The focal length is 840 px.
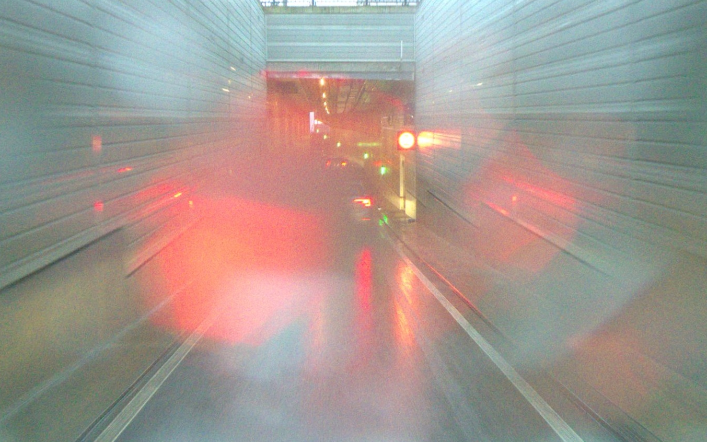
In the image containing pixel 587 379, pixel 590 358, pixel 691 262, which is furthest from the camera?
pixel 590 358

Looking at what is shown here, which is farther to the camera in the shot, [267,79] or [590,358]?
[267,79]

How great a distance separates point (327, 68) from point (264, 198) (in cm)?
479

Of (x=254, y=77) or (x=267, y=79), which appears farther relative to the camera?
(x=267, y=79)

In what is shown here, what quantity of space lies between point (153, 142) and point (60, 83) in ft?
10.8

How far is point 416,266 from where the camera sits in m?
15.8

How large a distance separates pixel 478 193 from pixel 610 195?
303 inches

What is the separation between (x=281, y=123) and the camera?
114 ft

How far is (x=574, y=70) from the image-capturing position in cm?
941

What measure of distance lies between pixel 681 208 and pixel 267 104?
20774 millimetres

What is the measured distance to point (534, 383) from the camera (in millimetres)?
6707

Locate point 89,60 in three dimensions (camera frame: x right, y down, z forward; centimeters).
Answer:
(-228, -132, 724)

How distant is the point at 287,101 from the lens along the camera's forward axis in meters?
37.4

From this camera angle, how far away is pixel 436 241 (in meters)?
20.6

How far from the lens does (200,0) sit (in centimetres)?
1352

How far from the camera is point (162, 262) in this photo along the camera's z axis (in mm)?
10366

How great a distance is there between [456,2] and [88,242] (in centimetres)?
1287

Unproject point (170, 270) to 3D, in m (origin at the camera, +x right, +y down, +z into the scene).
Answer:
(-2.37, 0.61, 10.96)

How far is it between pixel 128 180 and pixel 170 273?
7.78 ft

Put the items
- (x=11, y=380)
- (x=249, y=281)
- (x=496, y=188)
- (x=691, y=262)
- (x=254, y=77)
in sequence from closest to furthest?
1. (x=11, y=380)
2. (x=691, y=262)
3. (x=249, y=281)
4. (x=496, y=188)
5. (x=254, y=77)

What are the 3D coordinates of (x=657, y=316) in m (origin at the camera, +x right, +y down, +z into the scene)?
(2.65, 0.80, 7.40)

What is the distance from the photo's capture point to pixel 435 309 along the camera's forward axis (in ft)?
34.3

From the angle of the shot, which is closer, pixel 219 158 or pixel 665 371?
pixel 665 371
